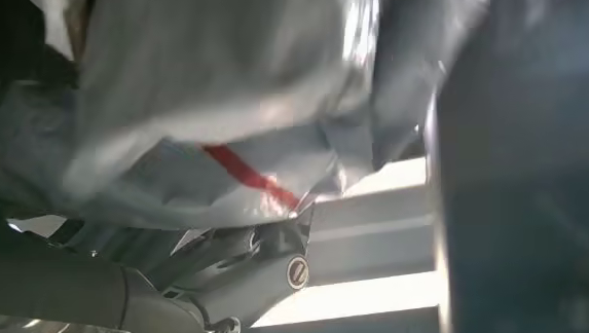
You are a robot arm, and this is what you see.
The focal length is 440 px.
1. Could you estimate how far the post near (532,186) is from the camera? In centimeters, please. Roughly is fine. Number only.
39
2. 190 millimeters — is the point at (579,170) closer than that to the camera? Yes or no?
no
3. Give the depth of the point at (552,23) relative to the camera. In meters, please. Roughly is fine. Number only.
0.32
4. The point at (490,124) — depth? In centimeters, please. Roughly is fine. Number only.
36
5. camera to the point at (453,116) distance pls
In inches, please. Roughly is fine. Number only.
14
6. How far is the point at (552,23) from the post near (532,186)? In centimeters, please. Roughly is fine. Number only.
13
